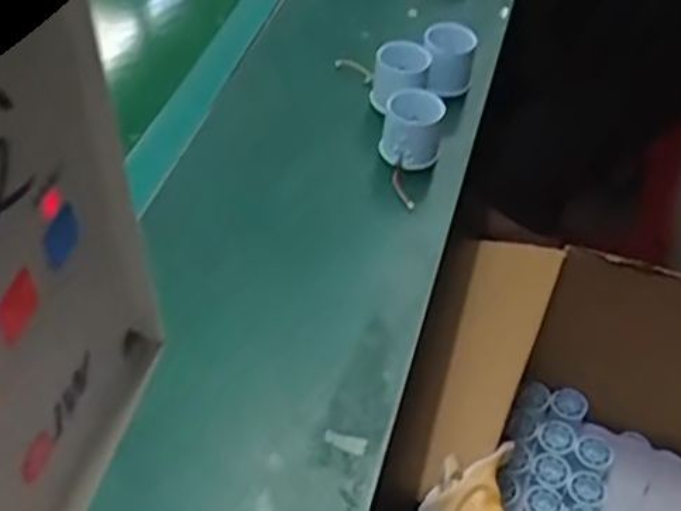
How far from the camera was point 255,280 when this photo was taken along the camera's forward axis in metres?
0.665

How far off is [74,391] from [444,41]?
71.1 centimetres

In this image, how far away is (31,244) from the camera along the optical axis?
169mm

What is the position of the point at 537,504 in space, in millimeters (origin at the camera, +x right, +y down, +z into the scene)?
(290, 365, 1234)

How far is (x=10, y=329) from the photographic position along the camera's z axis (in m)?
0.168

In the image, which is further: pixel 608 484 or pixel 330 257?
pixel 608 484

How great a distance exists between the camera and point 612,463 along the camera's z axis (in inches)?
50.97

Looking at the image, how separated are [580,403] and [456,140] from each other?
726 millimetres

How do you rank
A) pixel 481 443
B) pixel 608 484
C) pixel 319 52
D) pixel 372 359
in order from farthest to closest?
pixel 608 484
pixel 481 443
pixel 319 52
pixel 372 359

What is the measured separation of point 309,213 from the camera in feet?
2.364

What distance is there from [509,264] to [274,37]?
441 millimetres

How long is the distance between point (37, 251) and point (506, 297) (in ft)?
3.205

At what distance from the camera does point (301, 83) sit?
33.63 inches

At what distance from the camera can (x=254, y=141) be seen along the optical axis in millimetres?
772

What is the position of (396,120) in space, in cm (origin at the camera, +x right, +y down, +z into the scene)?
(5.0, -12.0, 75.7)

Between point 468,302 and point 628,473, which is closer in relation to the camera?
point 468,302

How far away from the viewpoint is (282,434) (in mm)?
581

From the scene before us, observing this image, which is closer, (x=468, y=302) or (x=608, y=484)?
(x=468, y=302)

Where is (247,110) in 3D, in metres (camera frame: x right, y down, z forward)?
(-0.086, -0.134, 0.793)

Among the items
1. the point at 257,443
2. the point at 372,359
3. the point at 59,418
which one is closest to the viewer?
the point at 59,418

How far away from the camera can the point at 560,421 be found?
53.69 inches

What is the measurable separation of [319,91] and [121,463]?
1.442 feet

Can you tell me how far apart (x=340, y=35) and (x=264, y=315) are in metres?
0.406
